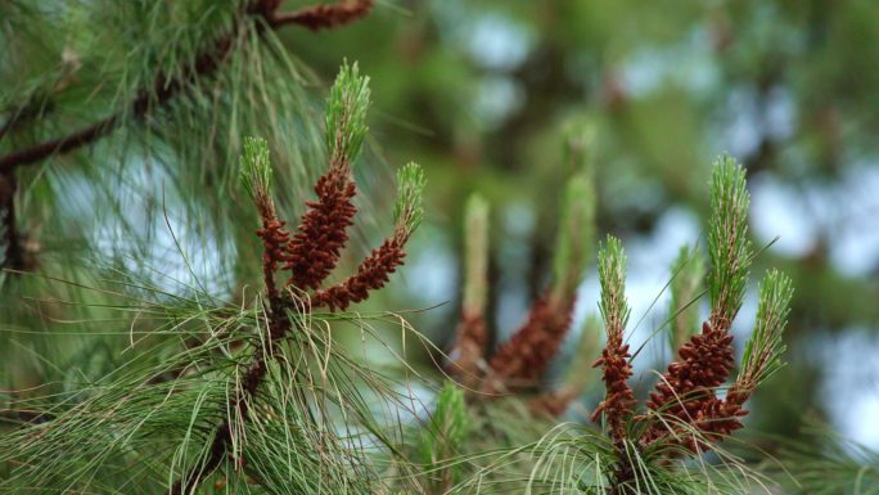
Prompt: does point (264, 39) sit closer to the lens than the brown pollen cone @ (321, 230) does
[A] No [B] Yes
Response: A

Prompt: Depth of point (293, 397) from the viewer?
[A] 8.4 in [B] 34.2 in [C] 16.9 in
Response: B

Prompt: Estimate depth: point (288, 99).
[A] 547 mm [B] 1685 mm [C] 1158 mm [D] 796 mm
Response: C

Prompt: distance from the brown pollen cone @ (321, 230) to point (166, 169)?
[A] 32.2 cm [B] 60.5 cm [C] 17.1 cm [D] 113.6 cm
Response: A

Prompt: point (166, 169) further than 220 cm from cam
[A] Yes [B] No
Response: B

